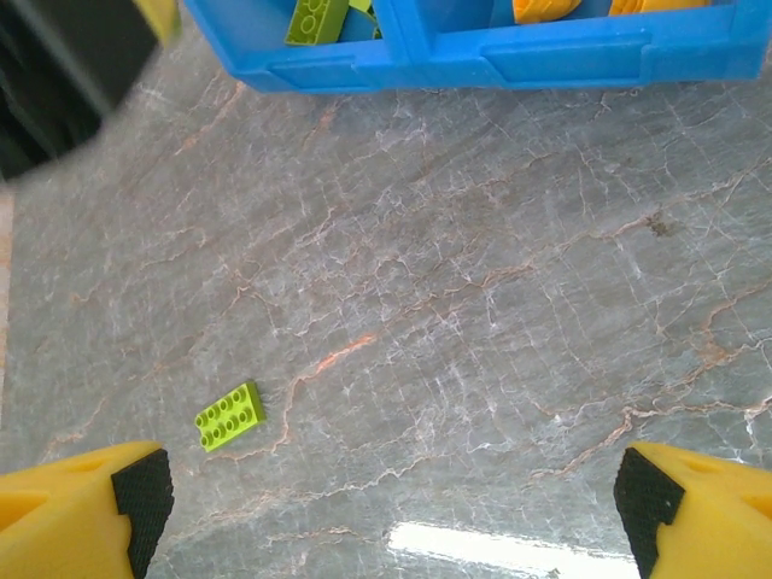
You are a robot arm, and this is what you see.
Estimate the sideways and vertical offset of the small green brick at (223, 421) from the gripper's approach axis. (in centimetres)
In the tool frame, pointing the fingers straight at the small green brick at (223, 421) calls for a shift of 13.0 cm to the left and 18.1 cm down.
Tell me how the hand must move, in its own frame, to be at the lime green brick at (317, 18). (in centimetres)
The fingertips will meet the lime green brick at (317, 18) after a gripper-frame move of 5.3 cm to the left, 9.8 cm up and 31.6 cm forward.
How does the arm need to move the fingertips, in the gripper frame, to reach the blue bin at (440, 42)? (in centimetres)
Measured from the fingertips in the gripper frame, the blue bin lies 2.5 cm to the right, 7.9 cm up and 20.1 cm forward.
